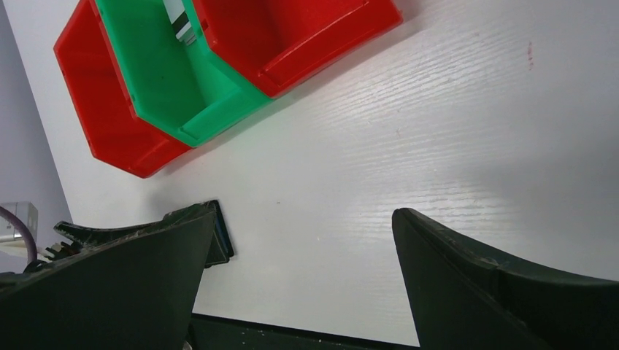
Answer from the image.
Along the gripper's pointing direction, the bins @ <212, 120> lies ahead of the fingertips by 15 cm.
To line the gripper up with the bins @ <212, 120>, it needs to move 9 cm to the left.
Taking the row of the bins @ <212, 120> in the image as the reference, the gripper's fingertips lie below it.
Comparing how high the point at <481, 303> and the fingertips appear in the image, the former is lower.
